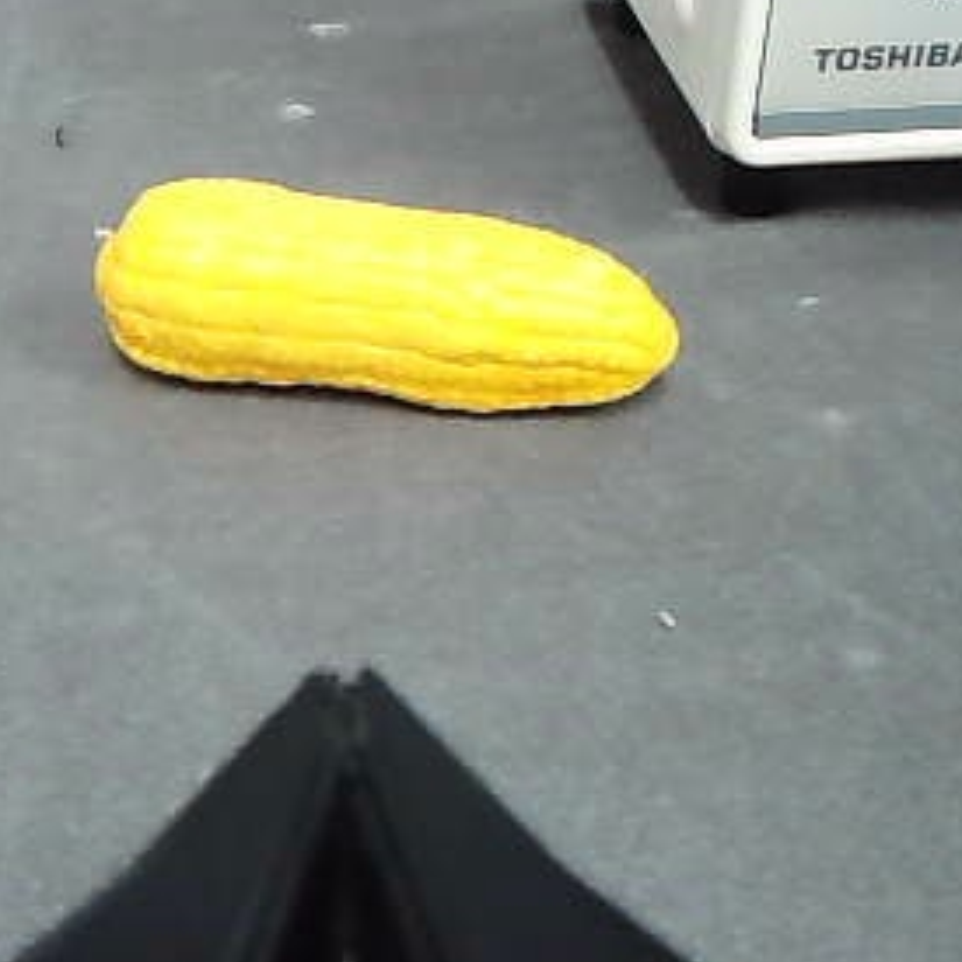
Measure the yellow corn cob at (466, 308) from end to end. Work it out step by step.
Actual span ≈ 13.3 cm
Endpoints: (99, 265), (676, 333)
Span in the image = √((676 - 99)² + (333 - 265)²) = 581 px
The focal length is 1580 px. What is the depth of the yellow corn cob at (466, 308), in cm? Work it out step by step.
Distance = focal length × actual span / span in the image = 1580 × 13.3 / 581 = 36.2 cm
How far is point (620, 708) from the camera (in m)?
0.289
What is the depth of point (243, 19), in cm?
58.5
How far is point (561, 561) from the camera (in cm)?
32.4
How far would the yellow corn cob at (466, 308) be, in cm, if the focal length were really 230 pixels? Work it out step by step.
Distance = focal length × actual span / span in the image = 230 × 13.3 / 581 = 5.3 cm
